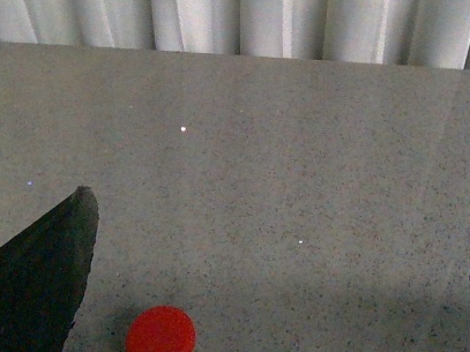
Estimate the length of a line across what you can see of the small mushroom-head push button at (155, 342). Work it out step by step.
Physical size ≈ 3.7 cm
Endpoints: (125, 344), (195, 340)
Size in pixels = √((195 - 125)² + (344 - 340)²) = 70 px
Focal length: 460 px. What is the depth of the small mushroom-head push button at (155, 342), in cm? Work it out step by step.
Distance from the camera = focal length · physical size / size in pixels = 460 · 3.7 / 70 = 24.3 cm
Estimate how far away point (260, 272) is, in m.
0.36
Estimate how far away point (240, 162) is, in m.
0.49
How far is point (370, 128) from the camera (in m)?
0.55
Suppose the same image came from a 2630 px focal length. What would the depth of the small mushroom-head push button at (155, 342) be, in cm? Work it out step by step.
Distance from the camera = focal length · physical size / size in pixels = 2630 · 3.7 / 70 = 139.0 cm
